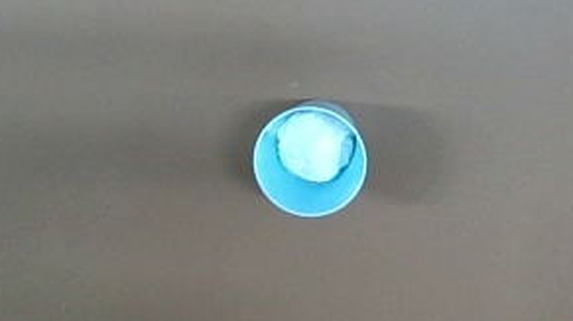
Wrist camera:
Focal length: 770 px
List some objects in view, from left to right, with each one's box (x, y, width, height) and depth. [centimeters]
- blue cup: [254, 100, 114, 119]; 56.6 cm
- white ball: [276, 112, 78, 71]; 56.5 cm

